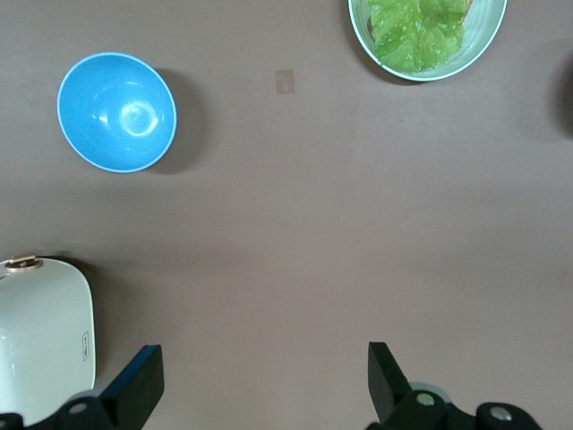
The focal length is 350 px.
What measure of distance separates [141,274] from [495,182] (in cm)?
52.9

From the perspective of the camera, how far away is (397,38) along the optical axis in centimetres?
41.8

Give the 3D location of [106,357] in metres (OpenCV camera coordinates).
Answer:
(-0.280, 0.212, 0.526)

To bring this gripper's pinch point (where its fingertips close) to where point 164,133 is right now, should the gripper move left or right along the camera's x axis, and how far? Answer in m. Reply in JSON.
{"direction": "left", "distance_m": 0.148}

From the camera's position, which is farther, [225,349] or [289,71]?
[225,349]

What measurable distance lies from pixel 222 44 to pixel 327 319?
1.352 feet

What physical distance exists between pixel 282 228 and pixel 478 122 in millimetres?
310

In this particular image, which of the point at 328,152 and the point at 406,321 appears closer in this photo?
the point at 328,152

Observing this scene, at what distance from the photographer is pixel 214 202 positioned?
1.583 ft

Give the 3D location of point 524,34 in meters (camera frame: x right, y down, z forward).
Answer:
(0.311, -0.244, 0.455)

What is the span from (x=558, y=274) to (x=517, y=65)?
32.1 centimetres

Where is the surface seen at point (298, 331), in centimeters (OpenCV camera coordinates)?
(1.4, 17.4, 53.2)

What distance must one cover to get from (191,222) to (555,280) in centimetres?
56.3

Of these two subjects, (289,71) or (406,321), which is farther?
(406,321)

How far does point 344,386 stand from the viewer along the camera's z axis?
55.8cm

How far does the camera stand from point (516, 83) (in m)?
0.47

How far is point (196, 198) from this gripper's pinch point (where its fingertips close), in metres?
0.35

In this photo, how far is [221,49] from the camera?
44.1 cm

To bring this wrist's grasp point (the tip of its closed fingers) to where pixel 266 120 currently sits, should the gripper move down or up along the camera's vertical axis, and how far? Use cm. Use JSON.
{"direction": "up", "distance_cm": 19.3}

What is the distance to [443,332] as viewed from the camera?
21.50 inches

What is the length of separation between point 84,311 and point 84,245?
9.0 cm

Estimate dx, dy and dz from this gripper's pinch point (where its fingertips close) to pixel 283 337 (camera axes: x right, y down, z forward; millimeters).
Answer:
(1, 120, 369)

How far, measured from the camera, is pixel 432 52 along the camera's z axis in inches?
16.64

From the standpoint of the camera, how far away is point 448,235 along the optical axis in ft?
1.68

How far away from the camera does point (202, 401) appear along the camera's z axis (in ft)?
1.81
